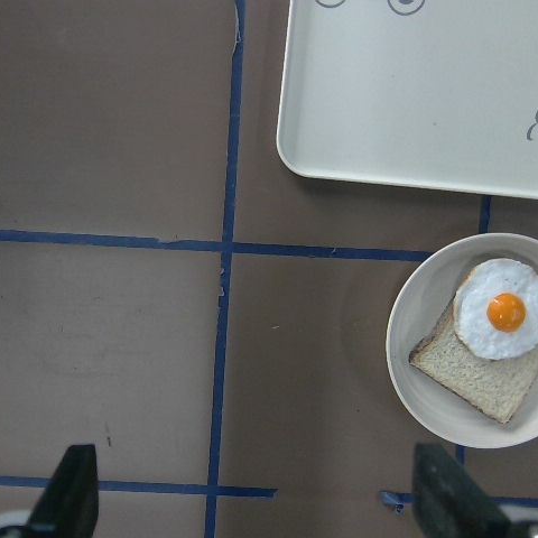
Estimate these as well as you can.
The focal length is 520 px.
### To get the fried egg @ (502, 302) out of the picture by the longest sideways route, do I slide it right or left?
left

### In a top-bottom mirrored copy of this photo, which side shows the fried egg @ (502, 302), left or right?
right

